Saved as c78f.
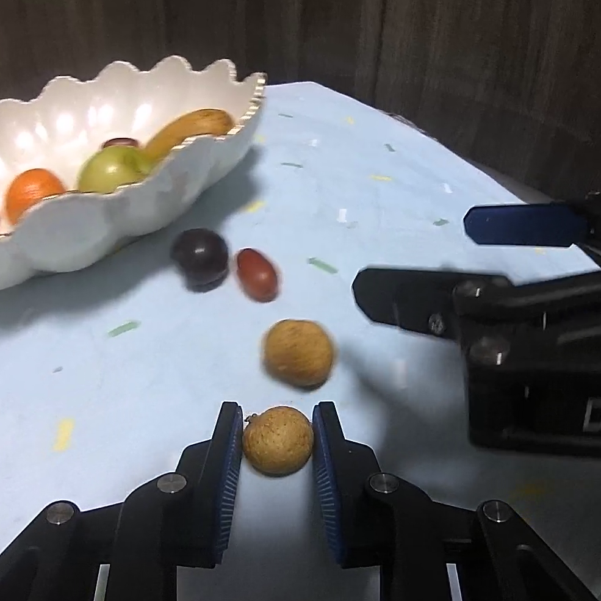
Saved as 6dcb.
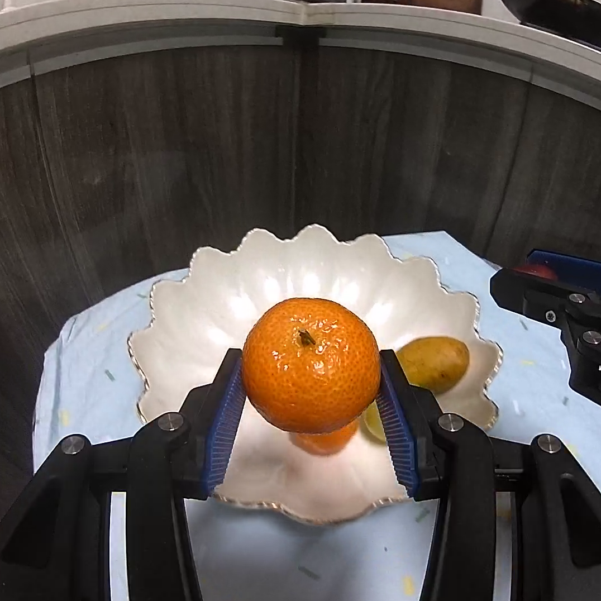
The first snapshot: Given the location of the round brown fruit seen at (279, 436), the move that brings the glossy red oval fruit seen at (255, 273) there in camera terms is 1.0 centimeters to the right, 5.5 centimeters down and 6.0 centimeters back.
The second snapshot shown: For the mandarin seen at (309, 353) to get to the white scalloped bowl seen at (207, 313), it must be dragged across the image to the left.
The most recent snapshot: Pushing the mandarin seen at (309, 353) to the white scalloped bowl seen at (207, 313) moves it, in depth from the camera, farther
